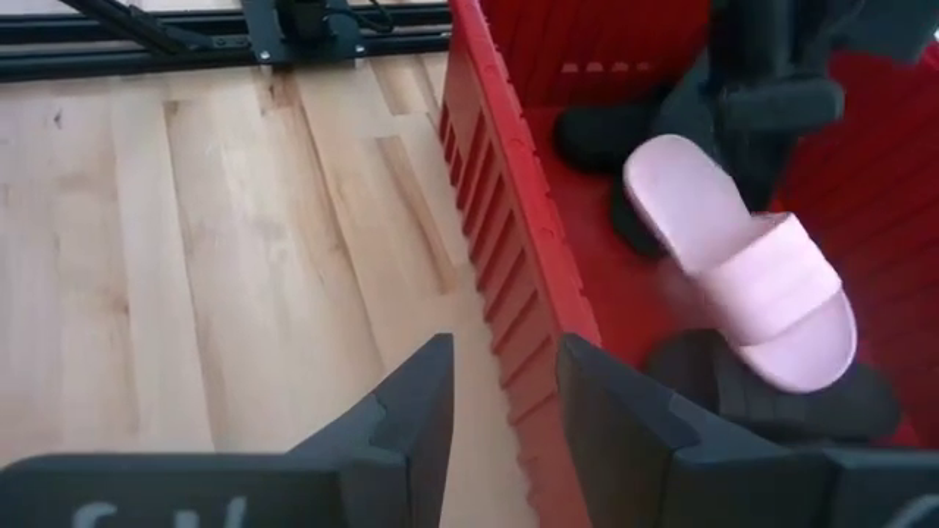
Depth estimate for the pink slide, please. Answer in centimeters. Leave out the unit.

36.4

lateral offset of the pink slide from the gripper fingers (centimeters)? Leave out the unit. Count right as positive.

21.8

